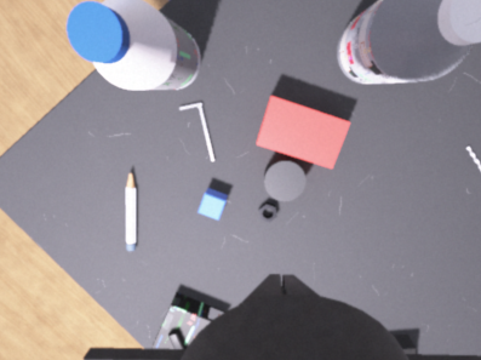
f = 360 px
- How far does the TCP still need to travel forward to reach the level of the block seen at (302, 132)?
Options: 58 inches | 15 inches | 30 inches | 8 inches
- 8 inches
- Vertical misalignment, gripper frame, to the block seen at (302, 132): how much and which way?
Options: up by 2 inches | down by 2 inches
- up by 2 inches
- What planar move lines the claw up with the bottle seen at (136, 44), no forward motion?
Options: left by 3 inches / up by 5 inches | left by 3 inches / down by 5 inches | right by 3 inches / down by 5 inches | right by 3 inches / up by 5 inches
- left by 3 inches / up by 5 inches
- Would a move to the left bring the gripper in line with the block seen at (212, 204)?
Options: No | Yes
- Yes
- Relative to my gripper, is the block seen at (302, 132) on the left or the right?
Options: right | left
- right
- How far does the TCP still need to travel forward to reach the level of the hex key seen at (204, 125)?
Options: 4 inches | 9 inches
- 9 inches
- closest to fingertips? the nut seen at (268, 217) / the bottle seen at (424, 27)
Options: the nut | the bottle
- the bottle
